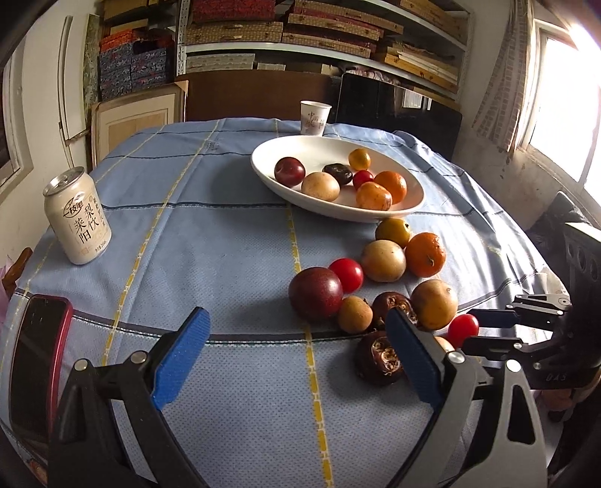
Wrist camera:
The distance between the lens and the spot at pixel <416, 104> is 1120 millimetres.
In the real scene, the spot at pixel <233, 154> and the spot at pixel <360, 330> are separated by 355 millimetres, point to point.
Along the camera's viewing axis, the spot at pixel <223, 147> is 404 millimetres out.
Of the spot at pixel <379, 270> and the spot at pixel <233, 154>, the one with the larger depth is the spot at pixel <233, 154>.
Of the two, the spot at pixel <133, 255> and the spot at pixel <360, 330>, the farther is the spot at pixel <133, 255>.
